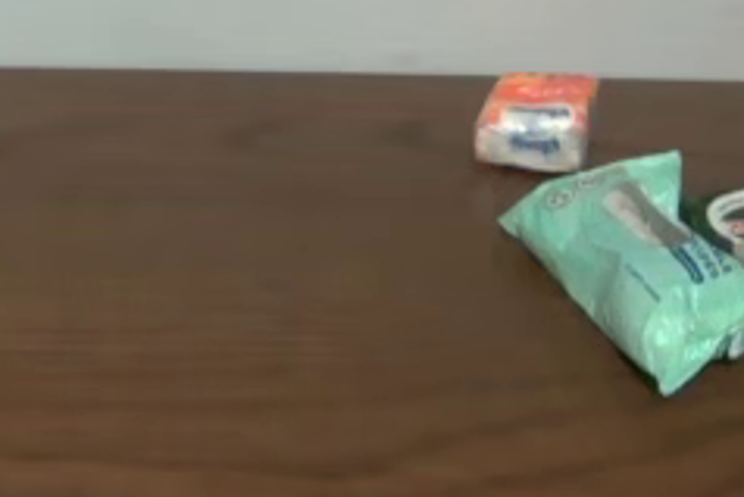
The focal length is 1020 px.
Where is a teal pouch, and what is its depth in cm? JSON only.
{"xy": [673, 298], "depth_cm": 36.5}
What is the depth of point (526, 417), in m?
0.356
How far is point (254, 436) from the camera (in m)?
0.347
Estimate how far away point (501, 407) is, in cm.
36.0
